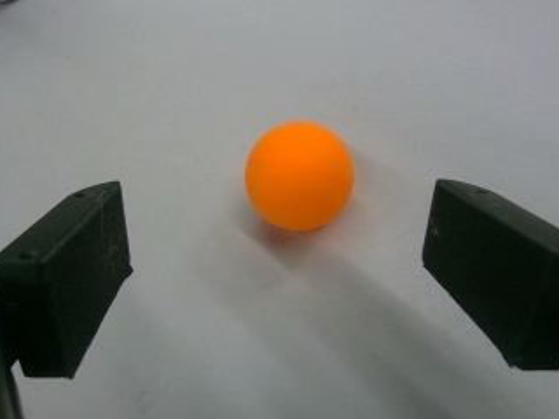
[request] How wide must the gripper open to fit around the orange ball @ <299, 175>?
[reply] 1.5 in
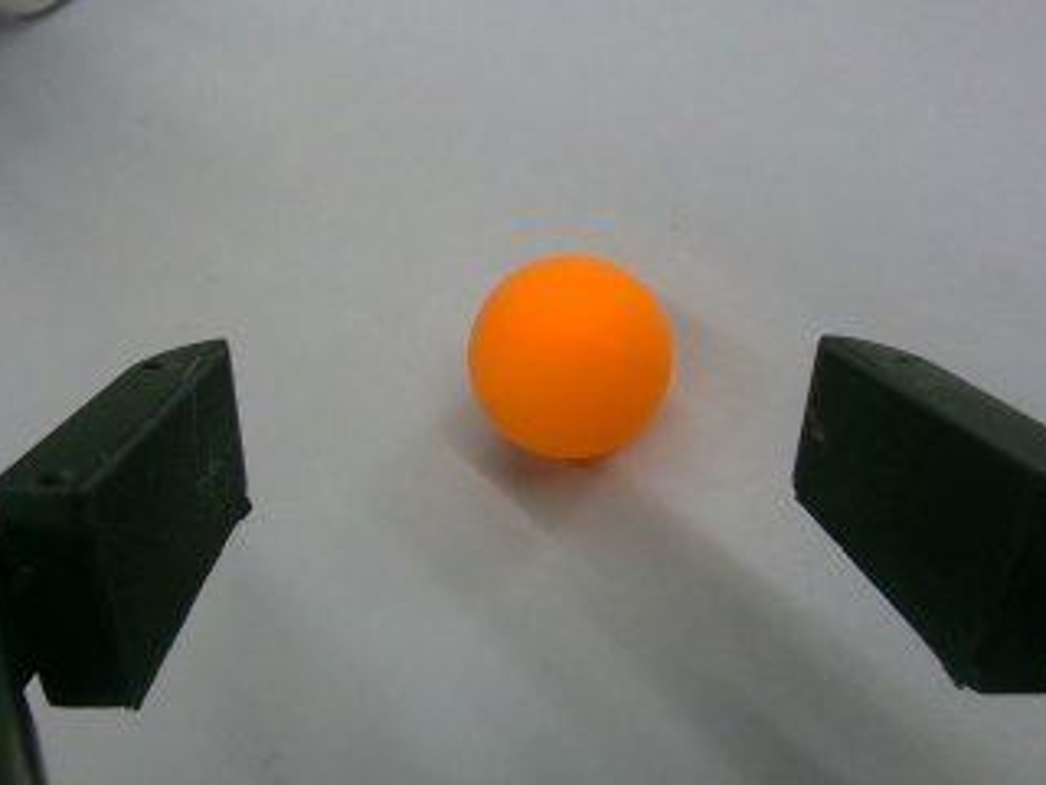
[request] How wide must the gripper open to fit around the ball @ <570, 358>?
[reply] 1.5 in
